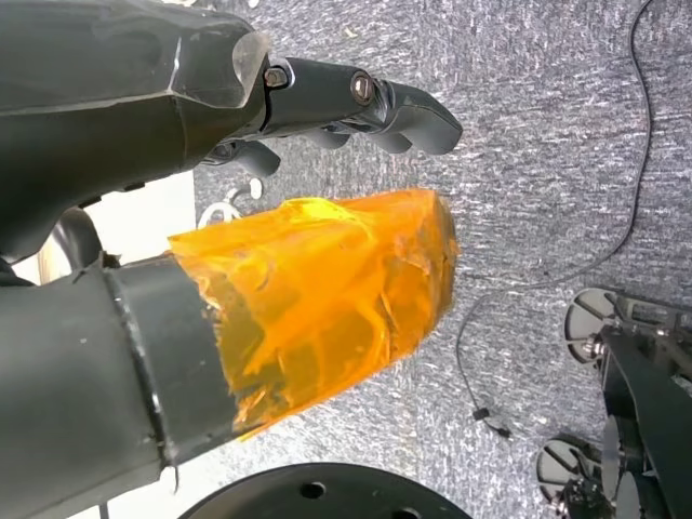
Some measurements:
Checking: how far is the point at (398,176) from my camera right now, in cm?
66.9 cm.
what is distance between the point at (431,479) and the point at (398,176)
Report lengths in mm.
463 mm.
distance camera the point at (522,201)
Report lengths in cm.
54.7 cm.
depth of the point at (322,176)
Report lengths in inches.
30.7 in.
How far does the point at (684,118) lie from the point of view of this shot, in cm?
42.6 cm.
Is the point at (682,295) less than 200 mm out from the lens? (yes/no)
No.
